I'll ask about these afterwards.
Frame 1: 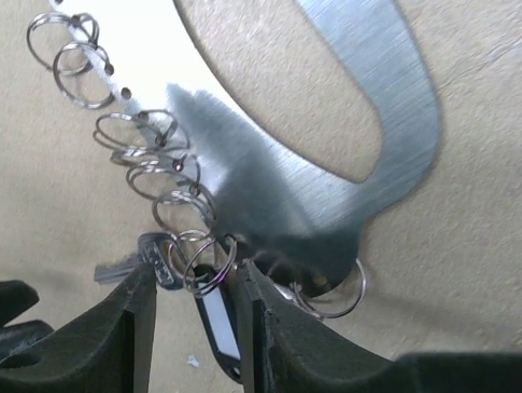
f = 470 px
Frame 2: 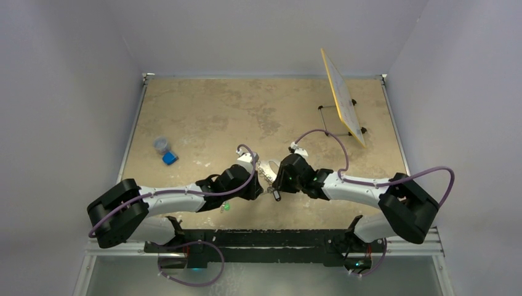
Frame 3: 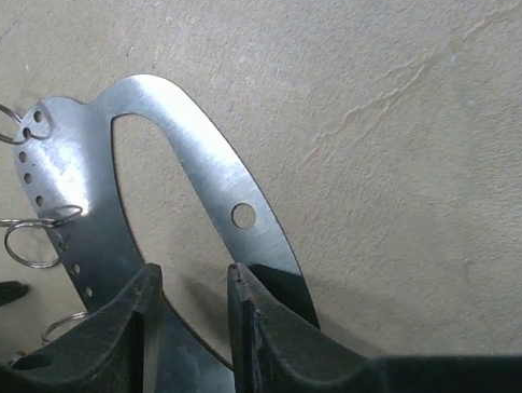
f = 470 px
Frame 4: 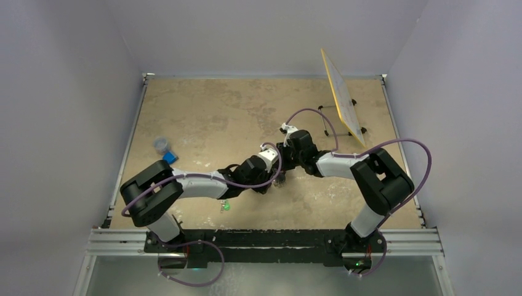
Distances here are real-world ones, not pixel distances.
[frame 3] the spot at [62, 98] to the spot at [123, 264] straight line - 6.4 cm
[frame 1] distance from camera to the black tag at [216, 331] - 17.5 cm
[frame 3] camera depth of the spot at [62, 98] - 16.6 cm
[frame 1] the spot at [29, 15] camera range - 16.4 cm
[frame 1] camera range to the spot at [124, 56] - 15.5 cm
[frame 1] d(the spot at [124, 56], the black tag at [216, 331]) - 10.4 cm
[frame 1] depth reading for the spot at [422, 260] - 14.3 cm
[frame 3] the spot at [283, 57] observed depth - 14.0 cm
